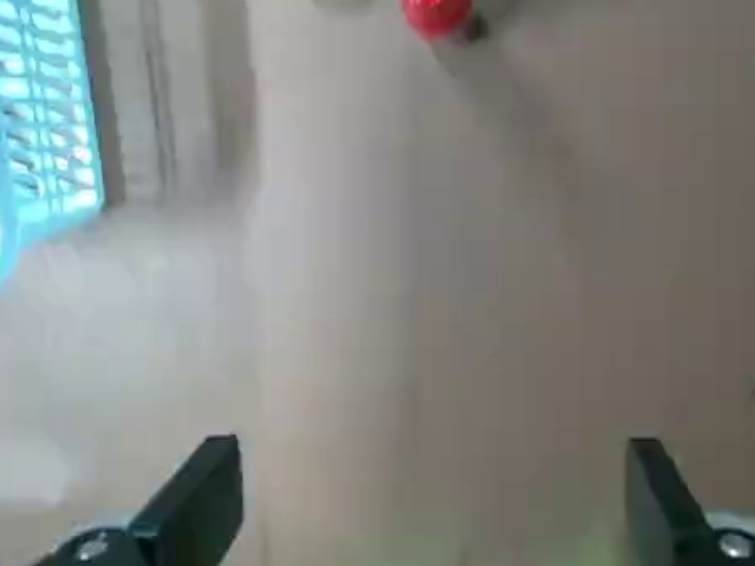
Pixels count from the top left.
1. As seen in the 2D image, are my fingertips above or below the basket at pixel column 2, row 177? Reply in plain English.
In the 2D image, the fingertips are below the basket at pixel column 2, row 177.
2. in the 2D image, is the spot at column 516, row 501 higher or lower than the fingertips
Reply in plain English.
In the 2D image, the spot at column 516, row 501 appears lower than the fingertips.
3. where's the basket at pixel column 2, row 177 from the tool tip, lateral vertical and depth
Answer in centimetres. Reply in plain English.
For the jaws to reach the basket, they need to travel 31.3 centimetres left, 4.7 centimetres up and 29.0 centimetres forward.
